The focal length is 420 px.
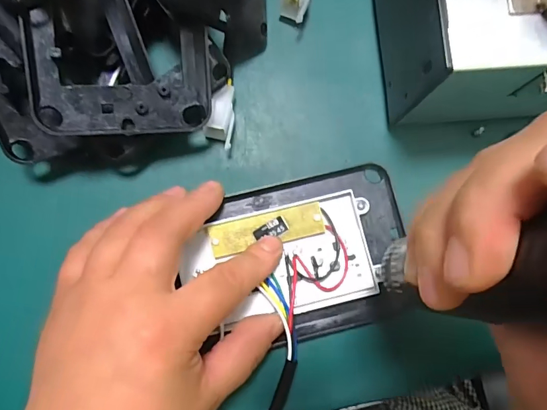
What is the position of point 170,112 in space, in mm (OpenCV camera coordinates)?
(-56, -50, 229)

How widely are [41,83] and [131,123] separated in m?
0.046

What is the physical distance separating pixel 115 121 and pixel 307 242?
12.3 centimetres

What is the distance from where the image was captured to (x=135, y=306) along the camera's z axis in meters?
0.182

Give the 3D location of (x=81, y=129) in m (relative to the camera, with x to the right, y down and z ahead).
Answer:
(-0.099, -0.039, 0.215)

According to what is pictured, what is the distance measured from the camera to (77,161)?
0.799 feet

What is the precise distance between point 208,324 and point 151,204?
72 millimetres

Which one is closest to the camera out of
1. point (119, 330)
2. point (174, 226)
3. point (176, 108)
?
point (119, 330)

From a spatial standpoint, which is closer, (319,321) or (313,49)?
(319,321)

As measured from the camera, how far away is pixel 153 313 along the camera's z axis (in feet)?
0.589

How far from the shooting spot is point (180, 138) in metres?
0.247

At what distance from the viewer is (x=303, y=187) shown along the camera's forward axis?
0.250 metres

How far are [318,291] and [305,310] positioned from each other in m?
0.013

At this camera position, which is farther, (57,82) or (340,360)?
(340,360)

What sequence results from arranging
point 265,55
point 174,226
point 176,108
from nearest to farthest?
point 174,226 → point 176,108 → point 265,55

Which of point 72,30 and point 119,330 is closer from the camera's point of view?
point 119,330

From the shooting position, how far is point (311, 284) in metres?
0.239

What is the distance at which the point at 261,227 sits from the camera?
24.2cm

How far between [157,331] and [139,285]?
0.078 feet

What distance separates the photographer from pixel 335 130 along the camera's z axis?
0.259 meters

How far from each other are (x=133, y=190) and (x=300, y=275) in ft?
0.370

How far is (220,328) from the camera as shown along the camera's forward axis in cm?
22.9

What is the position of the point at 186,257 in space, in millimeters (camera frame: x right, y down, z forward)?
(-49, 30, 239)
